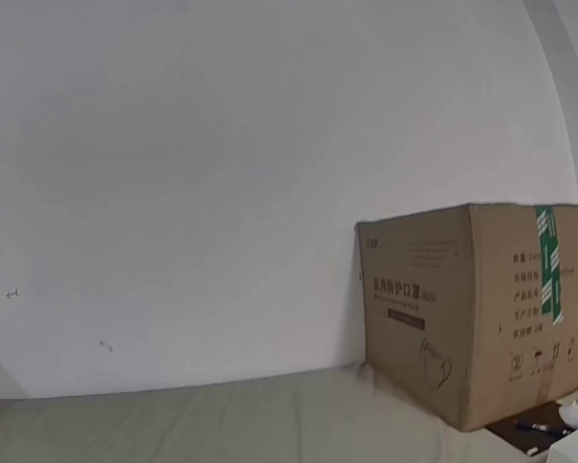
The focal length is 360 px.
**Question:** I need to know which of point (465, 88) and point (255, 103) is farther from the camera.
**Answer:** point (465, 88)

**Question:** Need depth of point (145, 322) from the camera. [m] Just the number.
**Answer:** 1.1

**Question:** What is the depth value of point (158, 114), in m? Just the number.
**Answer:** 1.2

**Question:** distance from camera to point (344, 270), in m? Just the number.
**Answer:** 1.3

